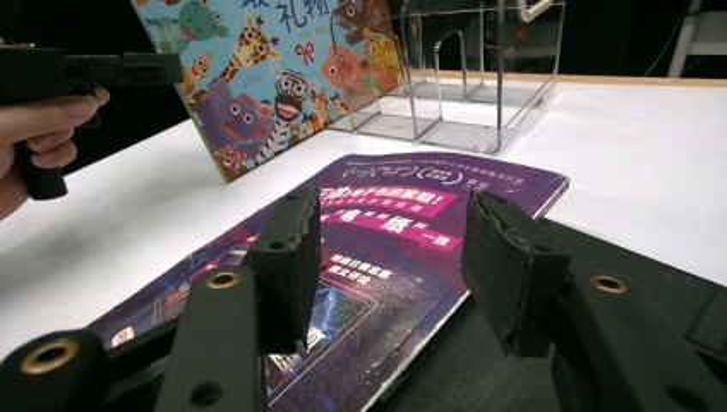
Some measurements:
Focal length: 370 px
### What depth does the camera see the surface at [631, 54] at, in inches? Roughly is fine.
Approx. 56 in

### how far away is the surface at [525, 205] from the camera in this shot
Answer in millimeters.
Approx. 181 mm

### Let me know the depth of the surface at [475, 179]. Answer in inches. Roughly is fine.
Approx. 8 in

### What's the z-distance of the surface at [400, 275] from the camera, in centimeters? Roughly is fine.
Approx. 16 cm

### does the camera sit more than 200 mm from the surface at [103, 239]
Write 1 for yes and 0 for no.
1

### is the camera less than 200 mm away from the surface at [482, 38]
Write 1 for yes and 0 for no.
0

